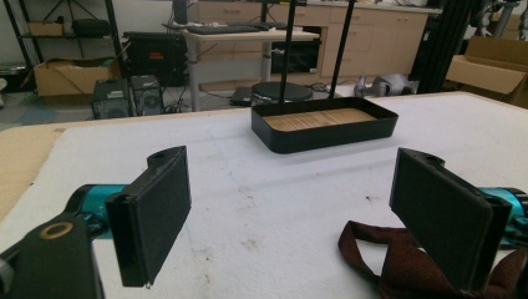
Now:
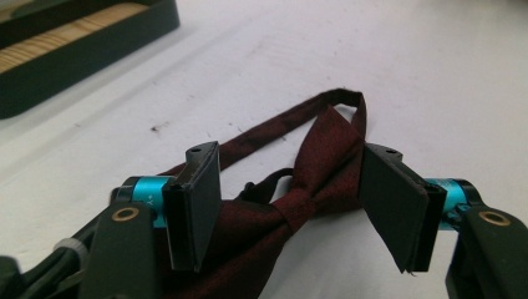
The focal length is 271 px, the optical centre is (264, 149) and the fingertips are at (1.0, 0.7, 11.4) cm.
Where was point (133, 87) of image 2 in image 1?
[355, 165]
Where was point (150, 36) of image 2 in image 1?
[370, 136]
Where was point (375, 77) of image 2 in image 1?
out of view
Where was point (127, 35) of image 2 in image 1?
[358, 131]
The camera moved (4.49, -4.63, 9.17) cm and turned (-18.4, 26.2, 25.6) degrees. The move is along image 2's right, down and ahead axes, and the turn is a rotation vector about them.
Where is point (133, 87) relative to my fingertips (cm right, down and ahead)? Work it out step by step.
Same point in image 1: (355, 165)
Lens distortion: small
Corrected for the turn = (355, 165) rotated by (18.4, -26.2, -25.6) degrees = (210, 65)
Shift in x = 210 - 133 = 77 px
Pixels from centre = 210 - 264 = -54 px
Depth = (focal length · move right - pixels from centre · move ahead) / shift = (271 · 4.49 - (-54) · 9.17) / 77 = (1216.79 - (-495.18)) / 77 = 1711.97 / 77 = 22.2 cm
Right of the camera = (x - centre x) · depth / focal length = (133 - 264) · 22.2 / 271 = -10.7 cm
Down from the camera = (y - centre y) · depth / focal length = (87 - 149) · 22.2 / 271 = -5.1 cm
From the fingertips = (right, down, depth) - fingertips = (-10.7, -5.1, 22.2) - (1.0, 0.7, 11.4) = (-11.7, -5.8, 10.8) cm
Between the fingers? no
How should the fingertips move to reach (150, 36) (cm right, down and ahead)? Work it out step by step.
Same point in image 1: (370, 136)
Lens distortion: small
Corrected for the turn = (370, 136) rotated by (18.4, -26.2, -25.6) degrees = (211, 30)
Shift in x = 211 - 150 = 61 px
Pixels from centre = 211 - 264 = -53 px
Depth = (focal length · move right - pixels from centre · move ahead) / shift = (271 · 4.49 - (-53) · 9.17) / 61 = (1216.79 - (-486.01)) / 61 = 1702.8 / 61 = 27.9 cm
Right of the camera = (x - centre x) · depth / focal length = (150 - 264) · 27.9 / 271 = -11.7 cm
Down from the camera = (y - centre y) · depth / focal length = (36 - 149) · 27.9 / 271 = -11.6 cm
From the fingertips = (right, down, depth) - fingertips = (-11.7, -11.6, 27.9) - (1.0, 0.7, 11.4) = (-12.7, -12.3, 16.5) cm
Between the fingers? no
